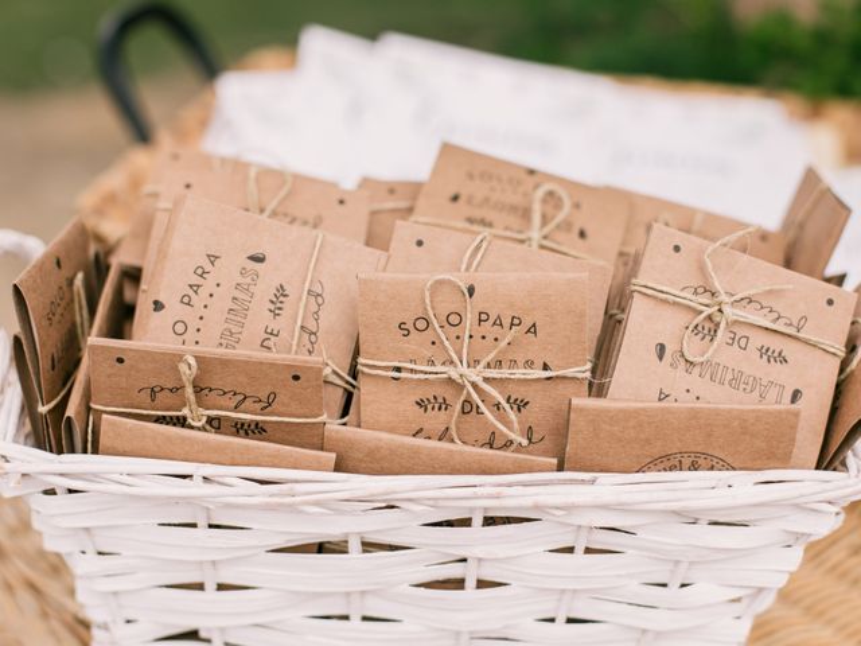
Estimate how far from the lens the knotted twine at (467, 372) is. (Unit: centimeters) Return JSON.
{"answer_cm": 42.4}
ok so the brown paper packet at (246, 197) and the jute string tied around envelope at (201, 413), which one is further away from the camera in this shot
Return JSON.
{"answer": "brown paper packet"}
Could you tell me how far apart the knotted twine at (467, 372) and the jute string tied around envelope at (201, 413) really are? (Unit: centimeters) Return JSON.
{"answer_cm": 8.5}
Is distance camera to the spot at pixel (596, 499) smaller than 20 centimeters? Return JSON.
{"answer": false}
